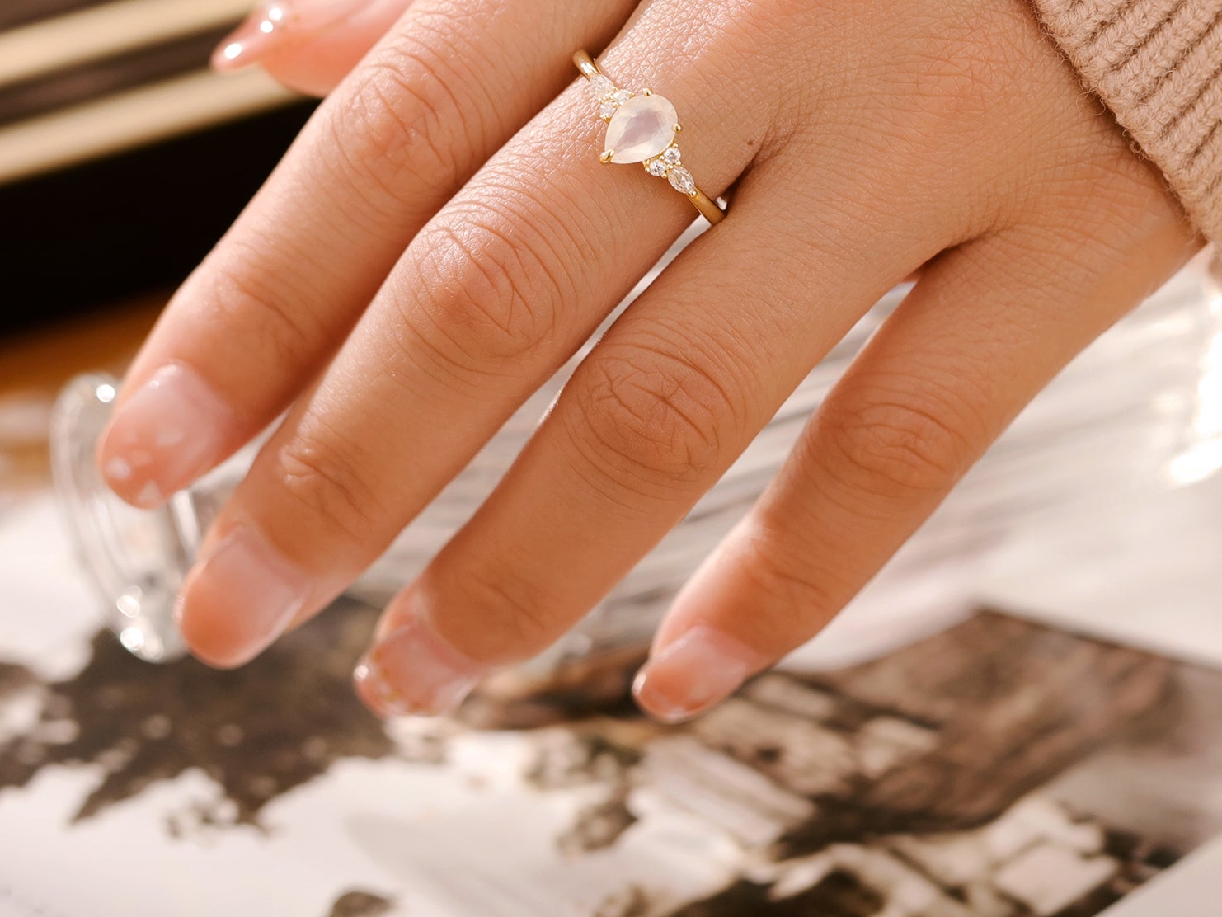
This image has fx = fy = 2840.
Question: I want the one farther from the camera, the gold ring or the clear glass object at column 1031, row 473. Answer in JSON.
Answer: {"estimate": "clear glass object"}

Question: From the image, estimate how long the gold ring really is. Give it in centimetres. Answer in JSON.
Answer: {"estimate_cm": 1.8}

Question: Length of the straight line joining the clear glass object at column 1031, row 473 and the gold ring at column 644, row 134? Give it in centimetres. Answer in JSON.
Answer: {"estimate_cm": 7.3}

